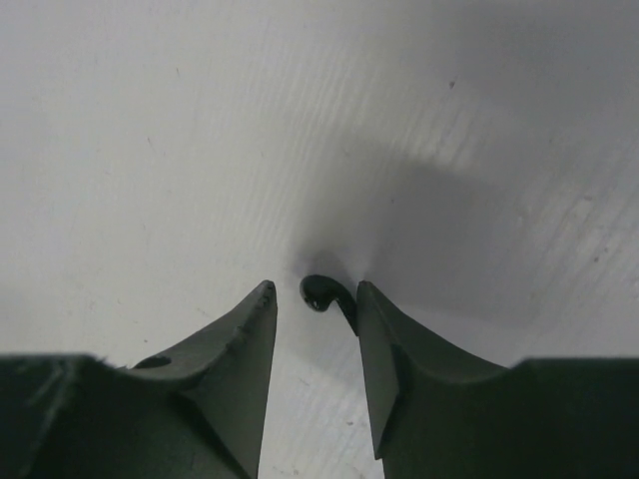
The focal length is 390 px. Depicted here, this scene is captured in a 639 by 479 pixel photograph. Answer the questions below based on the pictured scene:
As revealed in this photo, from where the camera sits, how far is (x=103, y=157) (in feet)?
0.63

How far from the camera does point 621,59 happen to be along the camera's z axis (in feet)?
0.34

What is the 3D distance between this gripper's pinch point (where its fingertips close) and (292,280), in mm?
19

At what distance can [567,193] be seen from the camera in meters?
0.12

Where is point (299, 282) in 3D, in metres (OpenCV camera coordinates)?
(-0.009, 0.017, 0.164)

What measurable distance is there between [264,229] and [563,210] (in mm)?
109

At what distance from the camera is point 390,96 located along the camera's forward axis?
0.13 metres

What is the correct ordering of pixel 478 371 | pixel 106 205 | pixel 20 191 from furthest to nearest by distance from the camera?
pixel 20 191, pixel 106 205, pixel 478 371

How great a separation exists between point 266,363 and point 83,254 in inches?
6.31

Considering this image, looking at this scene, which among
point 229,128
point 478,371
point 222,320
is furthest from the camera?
point 229,128

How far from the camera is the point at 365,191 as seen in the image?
14.2 cm

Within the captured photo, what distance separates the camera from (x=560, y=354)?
129 millimetres

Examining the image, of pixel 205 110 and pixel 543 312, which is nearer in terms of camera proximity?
pixel 543 312

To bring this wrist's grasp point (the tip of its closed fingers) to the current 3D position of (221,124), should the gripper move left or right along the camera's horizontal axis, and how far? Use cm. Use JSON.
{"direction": "left", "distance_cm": 4.0}

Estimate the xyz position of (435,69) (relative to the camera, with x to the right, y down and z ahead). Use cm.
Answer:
(3.6, -5.5, 12.3)

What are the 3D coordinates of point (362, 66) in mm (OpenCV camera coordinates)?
(14, -60, 131)

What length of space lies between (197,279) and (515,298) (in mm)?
138

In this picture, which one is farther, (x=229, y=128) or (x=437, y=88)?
(x=229, y=128)

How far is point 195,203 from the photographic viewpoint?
176 millimetres

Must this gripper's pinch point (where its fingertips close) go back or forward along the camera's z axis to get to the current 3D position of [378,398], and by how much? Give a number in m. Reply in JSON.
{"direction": "back", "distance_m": 0.052}

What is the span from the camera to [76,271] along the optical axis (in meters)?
0.23

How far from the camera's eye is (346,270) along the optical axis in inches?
6.03

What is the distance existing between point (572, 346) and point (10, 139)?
0.29m

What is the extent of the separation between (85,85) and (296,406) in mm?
184

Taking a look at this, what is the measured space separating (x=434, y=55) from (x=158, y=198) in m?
0.14

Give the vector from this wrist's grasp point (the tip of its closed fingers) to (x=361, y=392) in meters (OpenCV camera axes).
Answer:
(0.019, 0.046, 0.016)
